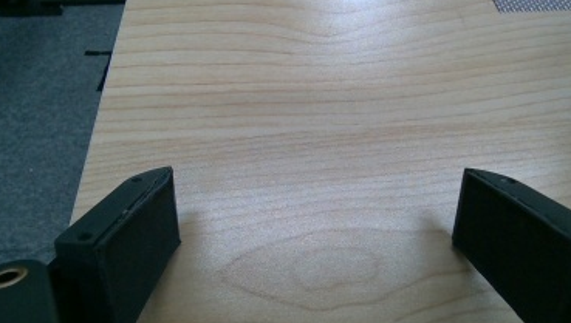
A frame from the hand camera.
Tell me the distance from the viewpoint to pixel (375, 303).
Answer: about 3.6 inches
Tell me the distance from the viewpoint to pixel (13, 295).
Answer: about 2.1 inches
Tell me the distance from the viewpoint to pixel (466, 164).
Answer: about 4.4 inches
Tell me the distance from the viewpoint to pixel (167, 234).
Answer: about 3.3 inches
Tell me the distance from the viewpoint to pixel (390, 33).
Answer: about 5.6 inches
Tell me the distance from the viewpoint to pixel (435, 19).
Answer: about 5.8 inches
